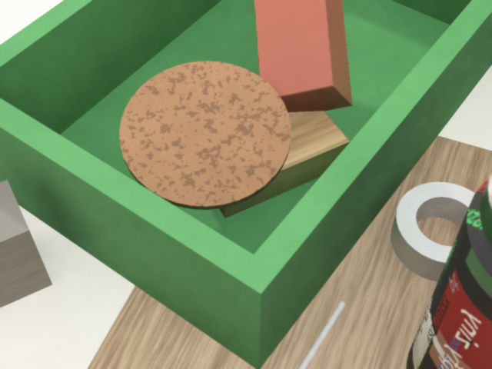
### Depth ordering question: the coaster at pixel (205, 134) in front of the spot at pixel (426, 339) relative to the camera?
No.

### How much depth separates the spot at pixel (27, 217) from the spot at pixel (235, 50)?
8.2 cm.

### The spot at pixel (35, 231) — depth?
39.6 cm.

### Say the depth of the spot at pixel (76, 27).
40.2 cm.

